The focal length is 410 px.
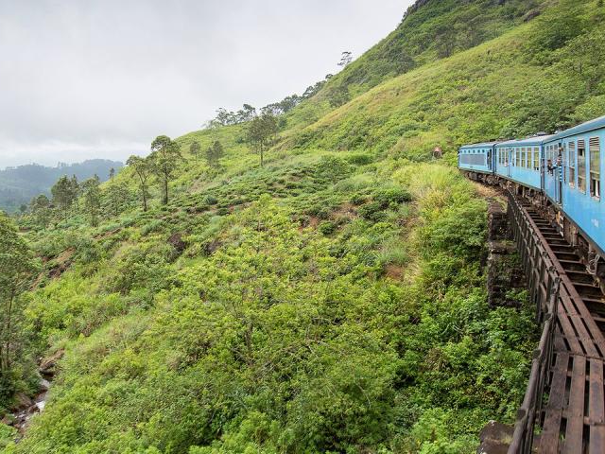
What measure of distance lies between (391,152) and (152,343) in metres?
27.2

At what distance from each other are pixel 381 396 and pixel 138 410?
249 inches

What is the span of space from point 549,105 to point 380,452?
98.8 feet

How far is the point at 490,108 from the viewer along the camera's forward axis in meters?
36.8

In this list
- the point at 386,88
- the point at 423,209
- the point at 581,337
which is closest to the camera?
the point at 581,337

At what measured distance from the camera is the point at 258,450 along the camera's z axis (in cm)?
782

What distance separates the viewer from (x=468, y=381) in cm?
802

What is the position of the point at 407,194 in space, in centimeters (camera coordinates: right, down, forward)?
(472, -146, 1855)

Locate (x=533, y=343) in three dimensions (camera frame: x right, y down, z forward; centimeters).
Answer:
(438, 221, 784)

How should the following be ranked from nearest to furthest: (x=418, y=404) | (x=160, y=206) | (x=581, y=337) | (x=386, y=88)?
(x=581, y=337)
(x=418, y=404)
(x=160, y=206)
(x=386, y=88)

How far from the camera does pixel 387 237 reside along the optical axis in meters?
15.6

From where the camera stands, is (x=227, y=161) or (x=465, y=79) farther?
(x=227, y=161)

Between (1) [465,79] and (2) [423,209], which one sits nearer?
(2) [423,209]

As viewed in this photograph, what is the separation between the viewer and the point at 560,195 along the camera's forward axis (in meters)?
10.2

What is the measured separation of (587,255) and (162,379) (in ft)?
33.9

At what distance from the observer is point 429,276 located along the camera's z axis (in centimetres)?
1147

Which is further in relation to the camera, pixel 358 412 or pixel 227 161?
pixel 227 161

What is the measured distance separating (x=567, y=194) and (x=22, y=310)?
20.7 m

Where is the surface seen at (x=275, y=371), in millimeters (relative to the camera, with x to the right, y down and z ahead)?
(-642, 3432, 9852)

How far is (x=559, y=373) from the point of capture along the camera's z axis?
4.65m

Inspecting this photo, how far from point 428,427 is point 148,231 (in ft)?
81.0

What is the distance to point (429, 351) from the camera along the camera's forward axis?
9274 mm

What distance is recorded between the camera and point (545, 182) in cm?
1202
